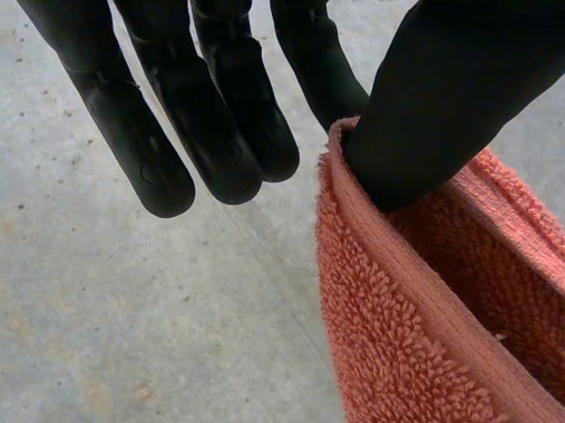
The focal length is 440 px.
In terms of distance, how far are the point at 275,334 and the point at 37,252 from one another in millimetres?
371

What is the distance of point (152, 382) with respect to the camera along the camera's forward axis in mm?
613

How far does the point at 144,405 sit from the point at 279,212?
34.5 centimetres

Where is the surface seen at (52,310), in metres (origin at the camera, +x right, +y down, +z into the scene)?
(-0.326, 0.140, 0.619)

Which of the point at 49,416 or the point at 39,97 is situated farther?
the point at 39,97

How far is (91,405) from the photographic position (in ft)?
1.945

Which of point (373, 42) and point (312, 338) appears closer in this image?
point (312, 338)

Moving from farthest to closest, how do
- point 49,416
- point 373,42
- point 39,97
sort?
1. point 373,42
2. point 39,97
3. point 49,416

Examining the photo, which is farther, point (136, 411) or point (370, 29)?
point (370, 29)

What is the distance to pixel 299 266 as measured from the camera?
2.290 ft

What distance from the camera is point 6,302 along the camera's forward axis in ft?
2.007

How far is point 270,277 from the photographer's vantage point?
2.249 feet

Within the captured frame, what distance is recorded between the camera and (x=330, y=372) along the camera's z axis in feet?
2.167

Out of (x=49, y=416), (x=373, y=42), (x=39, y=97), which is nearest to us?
(x=49, y=416)

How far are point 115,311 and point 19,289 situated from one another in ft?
0.448

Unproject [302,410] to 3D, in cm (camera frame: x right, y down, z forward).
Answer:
(2.9, 29.0, 63.8)

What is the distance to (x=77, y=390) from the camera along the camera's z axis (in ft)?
1.953

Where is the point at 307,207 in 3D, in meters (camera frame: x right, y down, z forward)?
(0.041, -0.007, 0.728)

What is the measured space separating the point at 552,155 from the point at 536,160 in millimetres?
42

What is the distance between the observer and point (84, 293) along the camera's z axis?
0.632m

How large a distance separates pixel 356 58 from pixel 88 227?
1.848 feet

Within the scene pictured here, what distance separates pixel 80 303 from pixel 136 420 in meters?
0.181

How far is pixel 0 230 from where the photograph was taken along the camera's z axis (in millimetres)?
637
